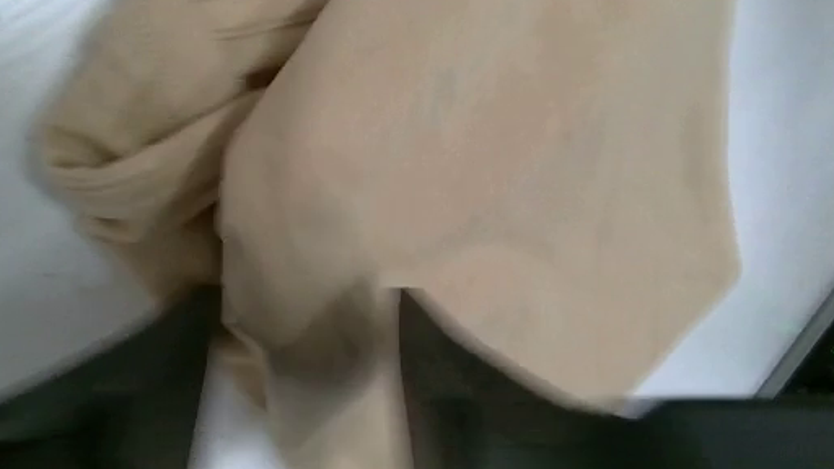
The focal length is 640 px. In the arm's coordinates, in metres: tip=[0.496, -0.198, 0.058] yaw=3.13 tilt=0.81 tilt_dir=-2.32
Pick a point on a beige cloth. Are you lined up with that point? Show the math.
Beige cloth: at (487, 132)
Where the gripper would land if lowered vertically: (267, 279)
Offset right in the image ≈ 0.092 m
Offset up in the image ≈ 0.026 m
Image right, in the arm's axes = (cos(yaw), sin(yaw)) = (cos(3.13), sin(3.13)) = (-1.000, 0.012)
Image up, in the arm's axes = (-sin(yaw), cos(yaw)) = (-0.012, -1.000)
Move = offset right × image right + offset up × image up = 0.092 × (-1.000, 0.012) + 0.026 × (-0.012, -1.000) = (-0.092, -0.025) m
Goal = tip + move = (0.496, -0.198) + (-0.092, -0.025) = (0.404, -0.223) m
Distance to move = √((-0.092)² + (-0.025)²) = 0.095 m
Lined up (within 0.02 m)? 0.095 ≥ 0.02, so no
